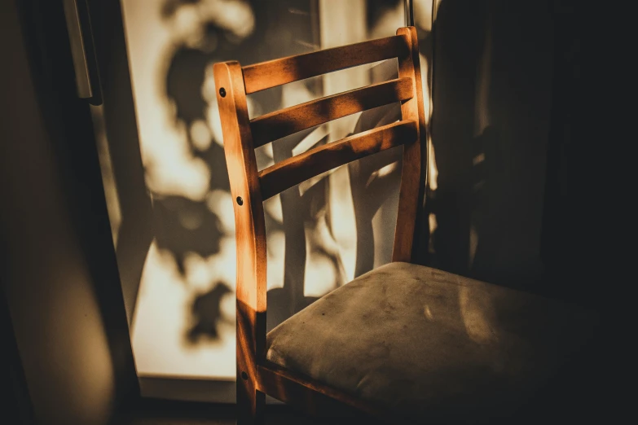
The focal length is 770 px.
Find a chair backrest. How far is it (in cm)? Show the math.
Pixel: (316, 156)
Endpoints: (238, 347), (407, 27)
Apparent size = √((407 − 238)² + (347 − 27)²) = 362 px
True size ≈ 54.9 cm
Depth = focal length × true size / apparent size = 770 × 54.9 / 362 = 116.8 cm
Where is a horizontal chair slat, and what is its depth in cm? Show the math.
Pixel: (328, 109)
Endpoints: (252, 132), (411, 85)
Apparent size = √((411 − 252)² + (132 − 85)²) = 166 px
True size ≈ 25.8 cm
Depth = focal length × true size / apparent size = 770 × 25.8 / 166 = 119.7 cm
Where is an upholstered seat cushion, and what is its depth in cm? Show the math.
Pixel: (430, 341)
Endpoints: (269, 339), (577, 346)
Apparent size = √((577 − 269)² + (346 − 339)²) = 308 px
True size ≈ 45.6 cm
Depth = focal length × true size / apparent size = 770 × 45.6 / 308 = 114.0 cm
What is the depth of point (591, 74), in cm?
127.9
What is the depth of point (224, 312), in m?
1.595
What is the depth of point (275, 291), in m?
1.573
